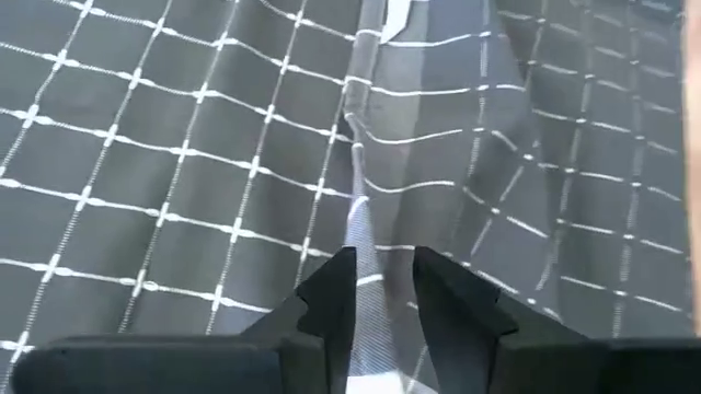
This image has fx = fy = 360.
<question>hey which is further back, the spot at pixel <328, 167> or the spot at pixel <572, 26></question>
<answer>the spot at pixel <572, 26></answer>
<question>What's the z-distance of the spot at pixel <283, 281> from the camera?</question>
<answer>17.0 centimetres</answer>
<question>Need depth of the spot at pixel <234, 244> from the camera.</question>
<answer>16.7 centimetres</answer>
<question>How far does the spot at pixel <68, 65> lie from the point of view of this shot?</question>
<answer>16.9 centimetres</answer>
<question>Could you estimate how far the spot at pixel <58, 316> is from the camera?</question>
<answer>14.7 centimetres</answer>
